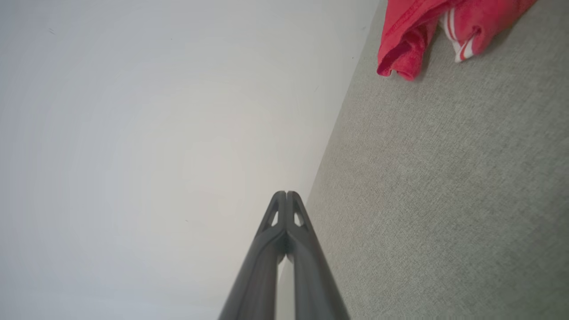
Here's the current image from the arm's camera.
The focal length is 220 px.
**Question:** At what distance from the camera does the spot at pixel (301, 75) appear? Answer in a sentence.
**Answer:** The z-distance from the camera to the spot at pixel (301, 75) is 0.529 m.

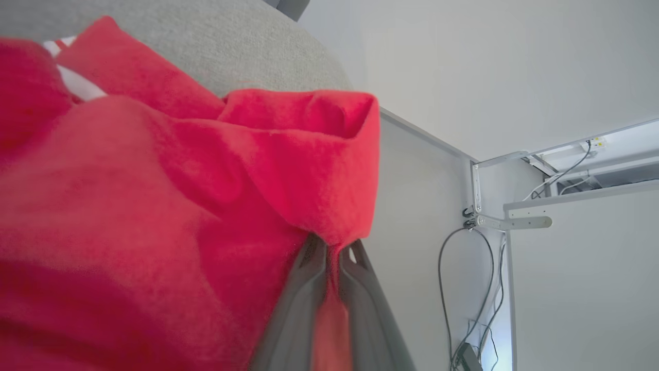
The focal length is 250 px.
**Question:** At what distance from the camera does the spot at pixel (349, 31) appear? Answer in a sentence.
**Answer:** The z-distance from the camera to the spot at pixel (349, 31) is 0.544 m.

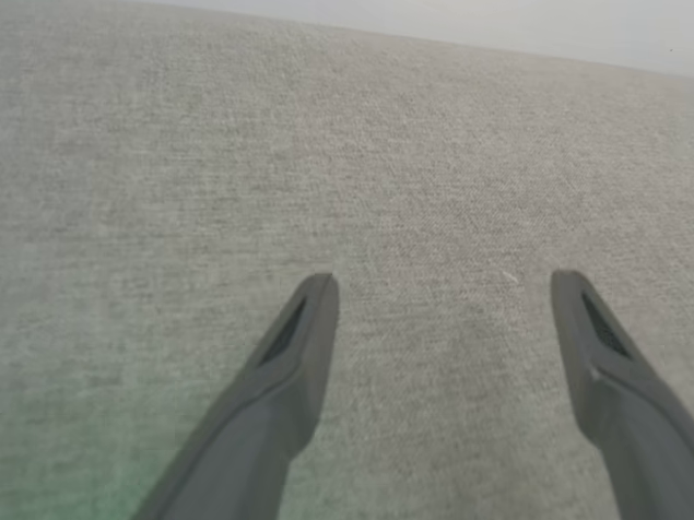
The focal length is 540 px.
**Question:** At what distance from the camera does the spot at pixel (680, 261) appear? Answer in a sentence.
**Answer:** The z-distance from the camera to the spot at pixel (680, 261) is 0.143 m.

